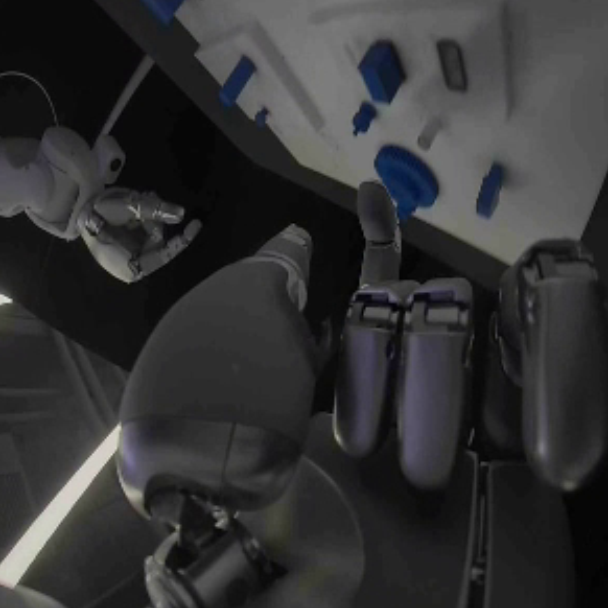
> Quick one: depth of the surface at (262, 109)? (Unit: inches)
It's roughly 11.3in from the lens.
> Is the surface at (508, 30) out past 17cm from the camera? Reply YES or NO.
NO
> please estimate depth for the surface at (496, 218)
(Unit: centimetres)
That's 19.0cm.
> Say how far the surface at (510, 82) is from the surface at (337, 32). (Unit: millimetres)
~95mm
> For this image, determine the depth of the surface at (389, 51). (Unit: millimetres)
The camera is 114mm from the surface at (389, 51).
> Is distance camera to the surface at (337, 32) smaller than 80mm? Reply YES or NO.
NO
